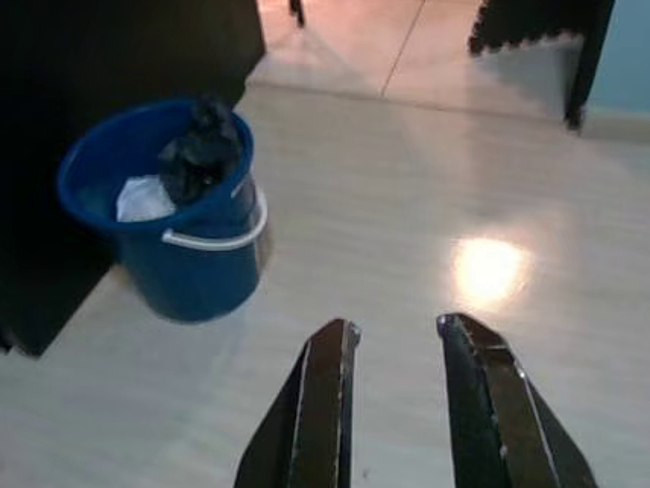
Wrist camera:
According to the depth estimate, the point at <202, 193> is 105.8 centimetres from the camera.
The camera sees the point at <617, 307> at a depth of 102.2 centimetres.
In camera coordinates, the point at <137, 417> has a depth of 97.7 centimetres.
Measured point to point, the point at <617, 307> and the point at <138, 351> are 80.0 centimetres apart.
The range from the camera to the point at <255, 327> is 106.2 centimetres.
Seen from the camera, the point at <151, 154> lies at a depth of 108.0 centimetres.
